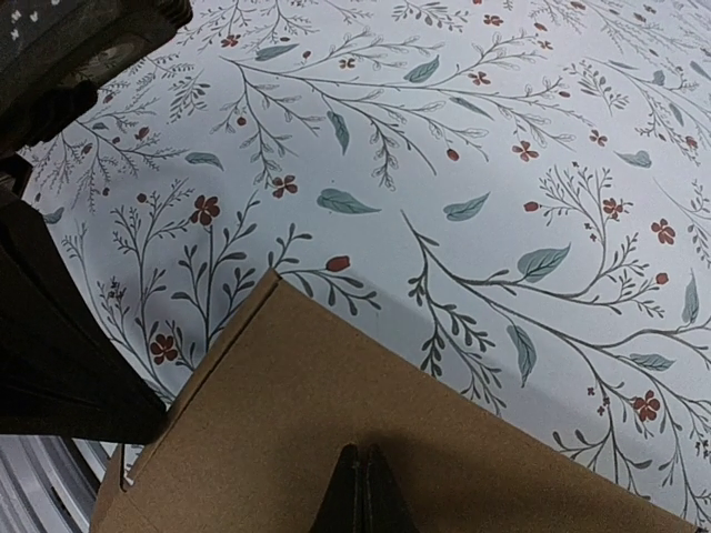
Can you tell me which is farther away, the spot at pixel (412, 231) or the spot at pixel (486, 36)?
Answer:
The spot at pixel (486, 36).
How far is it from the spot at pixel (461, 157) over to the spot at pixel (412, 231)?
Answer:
2.1 inches.
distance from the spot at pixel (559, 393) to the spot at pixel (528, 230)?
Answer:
3.1 inches.
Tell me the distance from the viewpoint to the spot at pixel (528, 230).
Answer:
6.7 inches.
